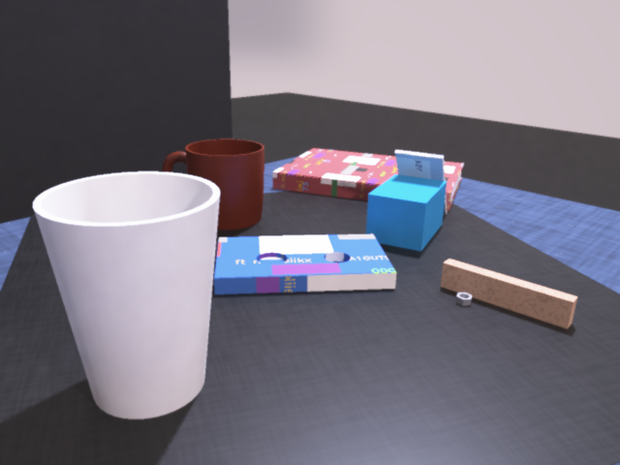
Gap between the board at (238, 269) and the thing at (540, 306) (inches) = 1.3
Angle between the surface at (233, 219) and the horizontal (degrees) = 84
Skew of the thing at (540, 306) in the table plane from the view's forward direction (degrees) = 51
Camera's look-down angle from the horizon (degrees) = 21
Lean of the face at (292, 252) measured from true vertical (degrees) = 89
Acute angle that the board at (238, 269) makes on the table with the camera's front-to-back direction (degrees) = 83
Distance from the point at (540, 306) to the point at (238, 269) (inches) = 8.1
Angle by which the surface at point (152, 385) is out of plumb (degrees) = 7
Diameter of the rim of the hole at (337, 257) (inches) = 0.8
